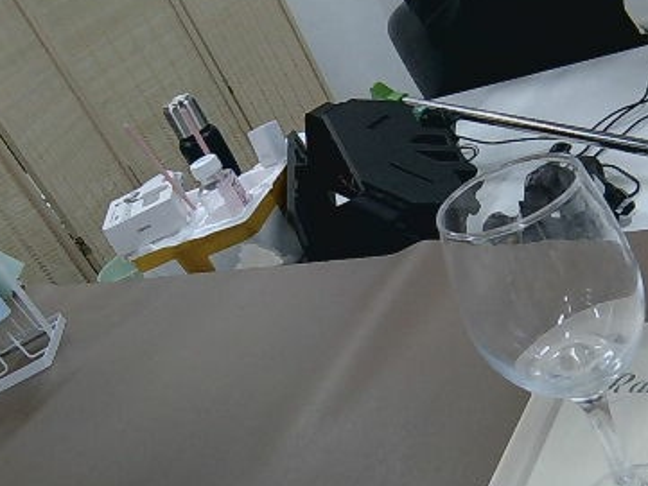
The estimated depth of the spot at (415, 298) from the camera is seventy-two centimetres.
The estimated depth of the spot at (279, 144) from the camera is one hundred twenty-six centimetres.
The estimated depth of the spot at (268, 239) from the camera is one hundred fourteen centimetres.
